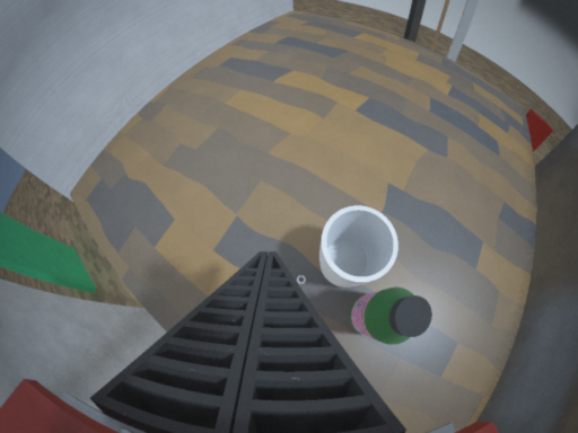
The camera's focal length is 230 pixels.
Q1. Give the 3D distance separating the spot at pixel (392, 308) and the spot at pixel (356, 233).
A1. 12.0 cm

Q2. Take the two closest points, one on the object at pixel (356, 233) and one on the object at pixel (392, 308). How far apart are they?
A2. 1.2 cm

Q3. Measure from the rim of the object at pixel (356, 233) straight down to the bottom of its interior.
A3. 8.2 cm

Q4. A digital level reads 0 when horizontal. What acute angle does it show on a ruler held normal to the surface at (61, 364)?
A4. 0°

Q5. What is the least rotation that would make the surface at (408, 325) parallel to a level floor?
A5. 0°

